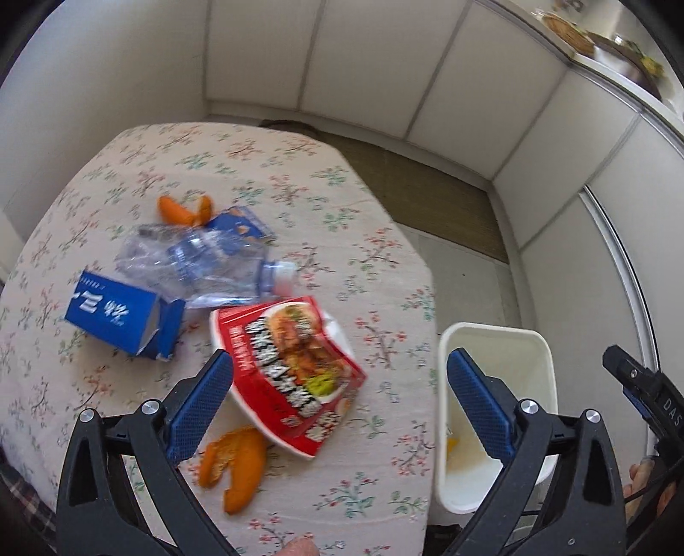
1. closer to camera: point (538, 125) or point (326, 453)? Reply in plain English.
For point (538, 125) versus point (326, 453), closer to the camera is point (326, 453).
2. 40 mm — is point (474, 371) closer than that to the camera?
no
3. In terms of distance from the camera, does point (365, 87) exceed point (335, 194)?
yes
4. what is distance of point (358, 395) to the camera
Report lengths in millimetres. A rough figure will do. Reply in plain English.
In this image, the depth of point (358, 395) is roughly 217 mm.
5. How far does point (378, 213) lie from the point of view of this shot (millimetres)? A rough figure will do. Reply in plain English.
In this image, the depth of point (378, 213) is roughly 339 mm.
